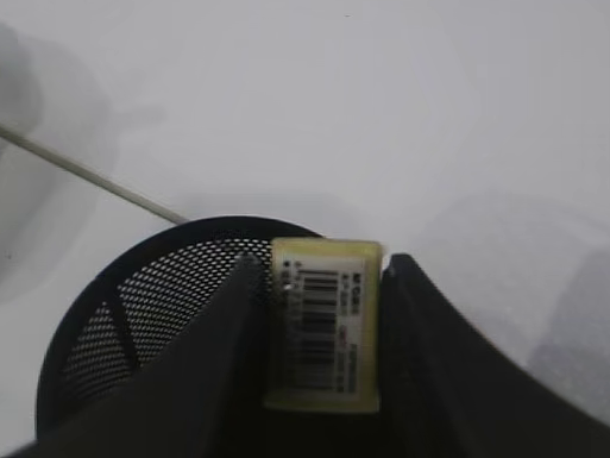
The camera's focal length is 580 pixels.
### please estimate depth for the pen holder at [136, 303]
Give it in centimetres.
15.8 cm

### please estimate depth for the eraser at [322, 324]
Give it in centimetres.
10.8 cm

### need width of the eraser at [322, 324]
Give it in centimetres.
1.8 cm

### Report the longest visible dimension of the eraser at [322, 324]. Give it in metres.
0.031 m

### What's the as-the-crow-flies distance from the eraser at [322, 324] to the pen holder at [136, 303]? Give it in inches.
2.8 in

